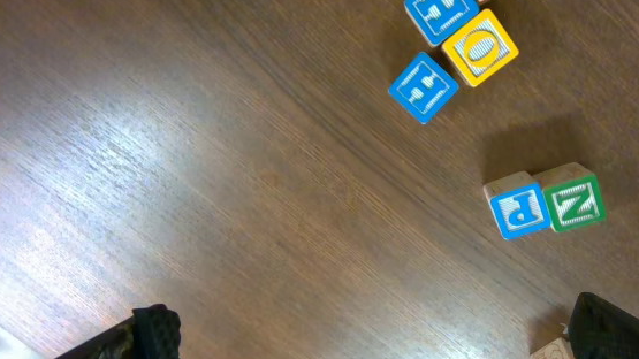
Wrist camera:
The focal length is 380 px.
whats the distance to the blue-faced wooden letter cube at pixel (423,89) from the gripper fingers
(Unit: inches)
6.2 inches in a straight line.

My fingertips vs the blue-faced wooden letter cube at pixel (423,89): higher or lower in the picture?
The fingertips are lower in the picture.

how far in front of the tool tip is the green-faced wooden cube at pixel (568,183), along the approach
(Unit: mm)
About 127 millimeters, forward only.

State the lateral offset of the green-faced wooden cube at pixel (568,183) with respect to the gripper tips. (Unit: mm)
Around 120 millimeters right.

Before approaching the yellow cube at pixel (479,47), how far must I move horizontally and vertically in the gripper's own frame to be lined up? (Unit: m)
Go 0.064 meters right and 0.053 meters up.

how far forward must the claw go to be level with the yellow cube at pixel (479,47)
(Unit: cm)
14.8 centimeters ahead.

